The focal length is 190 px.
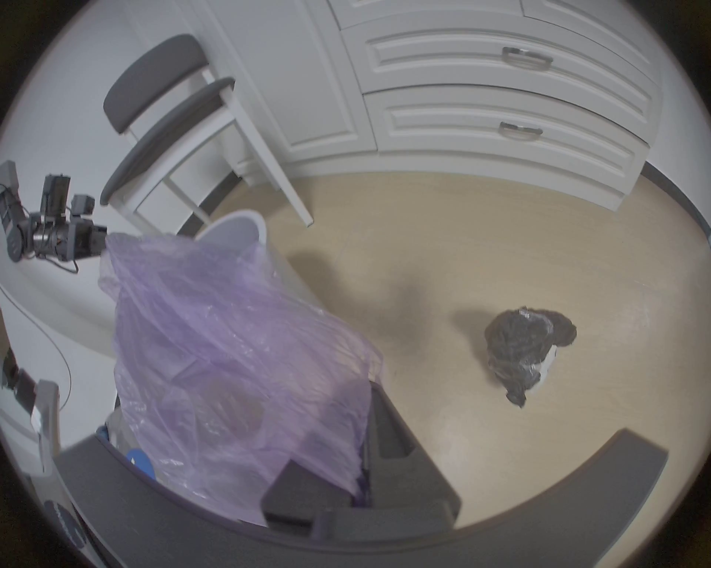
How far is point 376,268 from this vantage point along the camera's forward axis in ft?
1.355

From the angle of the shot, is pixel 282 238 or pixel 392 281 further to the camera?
pixel 282 238

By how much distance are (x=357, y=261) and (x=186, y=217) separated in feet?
3.549

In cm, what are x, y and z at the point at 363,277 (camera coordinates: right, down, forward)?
(1.7, -1.5, 41.2)

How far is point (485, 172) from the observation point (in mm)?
444

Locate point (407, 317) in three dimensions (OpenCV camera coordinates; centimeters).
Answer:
(9.6, 6.0, 34.0)

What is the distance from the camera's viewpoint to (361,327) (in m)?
0.358

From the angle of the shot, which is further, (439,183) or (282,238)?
(282,238)

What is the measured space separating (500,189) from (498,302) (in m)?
0.355

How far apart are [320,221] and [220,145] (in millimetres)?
722

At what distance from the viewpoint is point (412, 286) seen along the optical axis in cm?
36.8

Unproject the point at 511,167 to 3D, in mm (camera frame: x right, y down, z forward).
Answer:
(434, -326, 391)

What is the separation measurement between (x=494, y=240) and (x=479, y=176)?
261mm

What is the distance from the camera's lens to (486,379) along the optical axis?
9.82 inches

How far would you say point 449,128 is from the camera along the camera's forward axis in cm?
38.1

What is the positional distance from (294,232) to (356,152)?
0.337 m

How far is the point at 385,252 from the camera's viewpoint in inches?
16.86

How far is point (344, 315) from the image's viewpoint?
380mm

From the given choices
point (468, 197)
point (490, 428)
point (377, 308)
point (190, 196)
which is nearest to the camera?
point (490, 428)

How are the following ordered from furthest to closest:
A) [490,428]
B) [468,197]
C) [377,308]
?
[468,197] → [377,308] → [490,428]

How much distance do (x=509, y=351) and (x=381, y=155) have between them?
0.620 metres

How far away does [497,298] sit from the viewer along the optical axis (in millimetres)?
303

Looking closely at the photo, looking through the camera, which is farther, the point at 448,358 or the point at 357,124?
the point at 357,124
